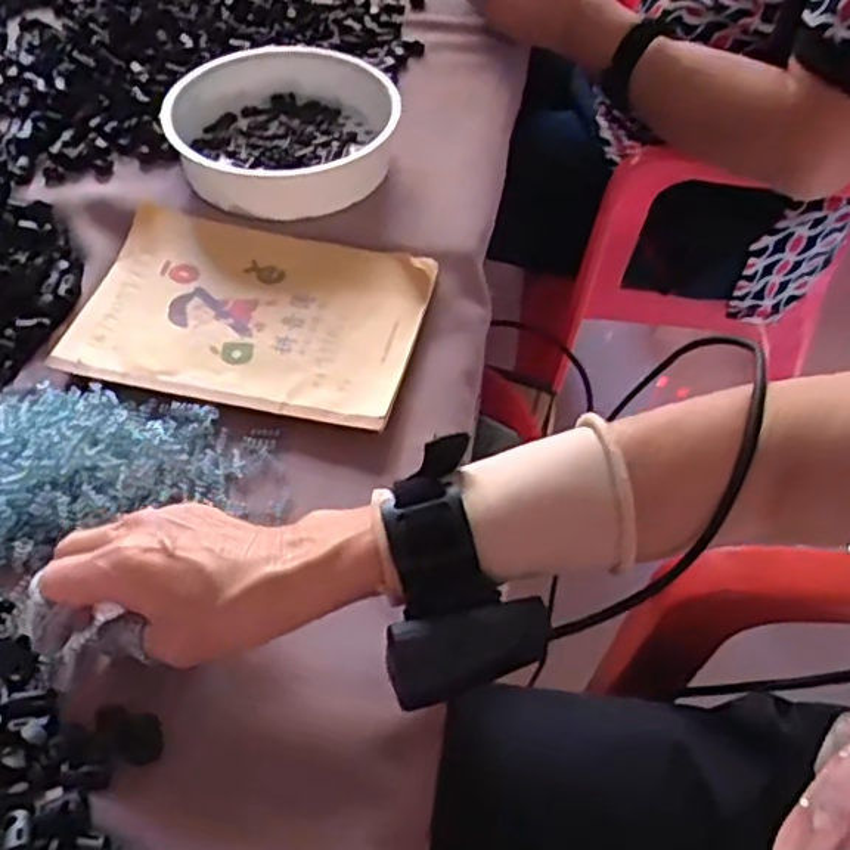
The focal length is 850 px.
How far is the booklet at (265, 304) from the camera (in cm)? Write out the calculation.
Endpoints: (94, 291), (412, 351)
True span ≈ 20.7 cm
Apparent span = √((412 − 94)² + (351 − 291)²) = 324 px
Distance = focal length × true span ÷ apparent span = 850 × 20.7 ÷ 324 = 54.3 cm
